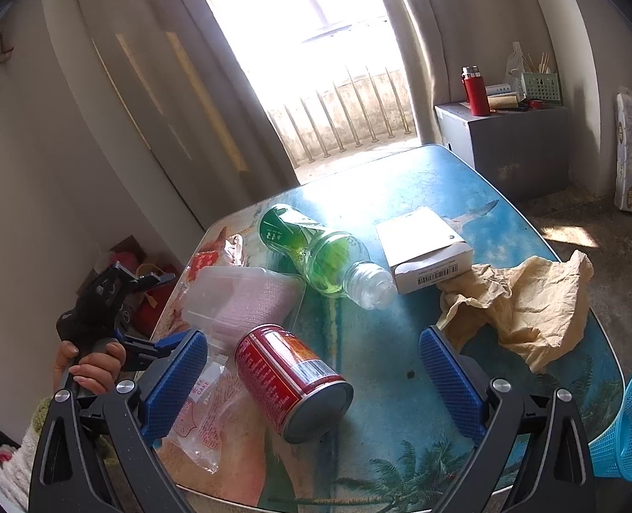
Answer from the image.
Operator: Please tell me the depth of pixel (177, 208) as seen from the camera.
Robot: 129.0 cm.
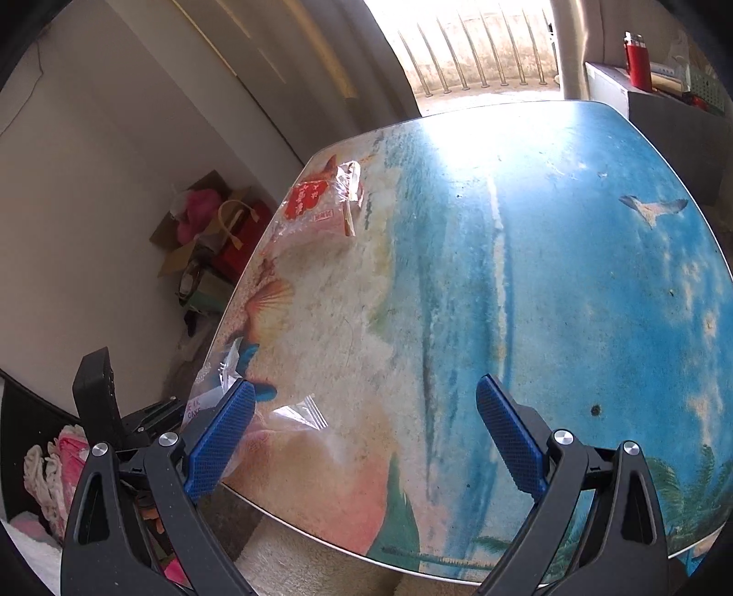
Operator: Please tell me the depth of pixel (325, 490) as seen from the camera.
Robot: 18.5 cm.
